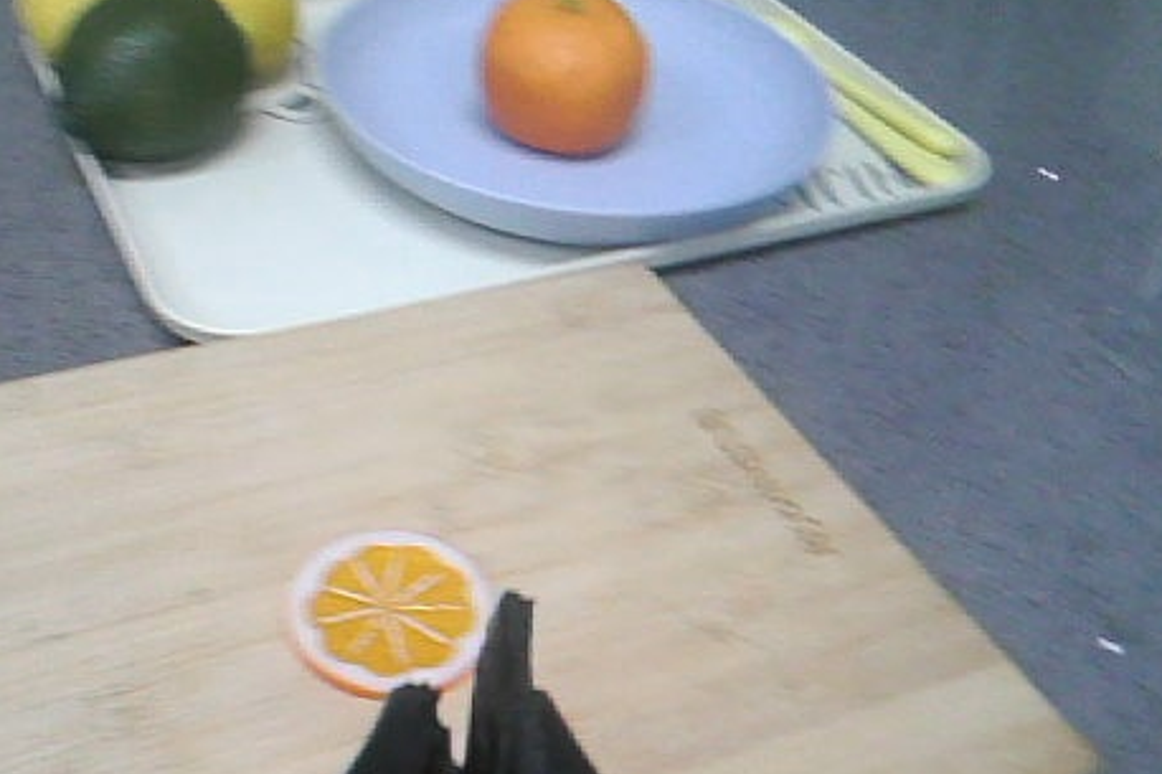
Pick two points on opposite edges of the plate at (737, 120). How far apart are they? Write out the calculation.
Real size: about 21.8 cm
Edges: (318, 53), (821, 154)
Size in pixels = sqrt((821 - 318)^2 + (154 - 53)^2) = 513 px
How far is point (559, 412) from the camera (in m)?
0.41
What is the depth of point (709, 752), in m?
0.32
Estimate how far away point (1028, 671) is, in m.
0.36
